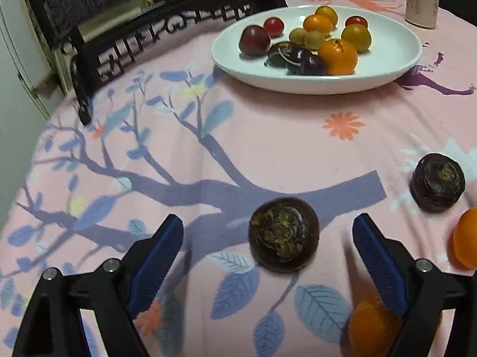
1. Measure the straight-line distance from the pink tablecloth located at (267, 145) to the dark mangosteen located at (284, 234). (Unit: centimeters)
8.5 cm
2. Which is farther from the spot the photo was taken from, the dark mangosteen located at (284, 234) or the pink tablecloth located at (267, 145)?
the pink tablecloth
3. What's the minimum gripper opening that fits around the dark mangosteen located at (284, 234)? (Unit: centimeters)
3.9 cm
